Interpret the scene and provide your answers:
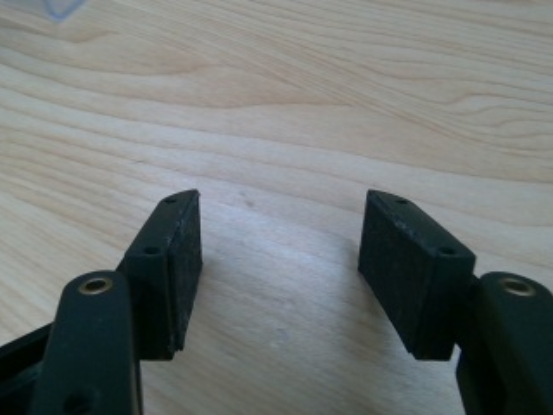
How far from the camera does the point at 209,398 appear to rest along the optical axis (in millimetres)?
91

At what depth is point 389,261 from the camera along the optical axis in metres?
0.081

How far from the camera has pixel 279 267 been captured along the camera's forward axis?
0.109 metres

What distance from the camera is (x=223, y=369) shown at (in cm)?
9.5

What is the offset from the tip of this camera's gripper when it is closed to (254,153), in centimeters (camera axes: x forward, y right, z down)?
(1.9, -0.8, -2.3)

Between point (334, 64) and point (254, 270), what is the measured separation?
9.3 centimetres

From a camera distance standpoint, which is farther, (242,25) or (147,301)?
(242,25)

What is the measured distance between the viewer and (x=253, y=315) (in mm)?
102

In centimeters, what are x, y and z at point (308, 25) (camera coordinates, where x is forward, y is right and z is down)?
(16.5, 1.4, -8.1)

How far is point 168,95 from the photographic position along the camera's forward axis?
14.2 centimetres

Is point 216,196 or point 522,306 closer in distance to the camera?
point 522,306

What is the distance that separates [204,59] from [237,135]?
0.143 feet

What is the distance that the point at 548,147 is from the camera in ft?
0.442

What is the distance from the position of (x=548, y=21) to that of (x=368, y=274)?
0.151 meters

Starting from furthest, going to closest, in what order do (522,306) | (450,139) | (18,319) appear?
(450,139), (18,319), (522,306)

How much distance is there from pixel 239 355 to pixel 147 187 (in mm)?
61

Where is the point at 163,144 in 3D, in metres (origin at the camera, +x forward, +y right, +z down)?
(0.130, -0.040, -0.022)

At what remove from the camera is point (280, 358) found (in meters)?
0.097

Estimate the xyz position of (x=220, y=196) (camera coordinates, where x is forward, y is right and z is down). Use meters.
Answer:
(0.120, -0.018, -0.004)

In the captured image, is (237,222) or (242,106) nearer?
(237,222)

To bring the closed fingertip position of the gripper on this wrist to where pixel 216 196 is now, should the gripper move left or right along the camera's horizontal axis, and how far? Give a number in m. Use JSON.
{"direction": "left", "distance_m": 0.020}

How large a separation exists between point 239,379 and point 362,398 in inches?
1.21

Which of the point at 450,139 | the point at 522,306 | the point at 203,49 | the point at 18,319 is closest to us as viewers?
the point at 522,306

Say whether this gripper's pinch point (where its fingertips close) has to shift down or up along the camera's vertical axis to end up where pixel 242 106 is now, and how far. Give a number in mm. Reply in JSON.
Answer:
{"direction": "up", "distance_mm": 42}

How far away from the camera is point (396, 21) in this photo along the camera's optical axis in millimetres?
168

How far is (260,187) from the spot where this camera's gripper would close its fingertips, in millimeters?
17
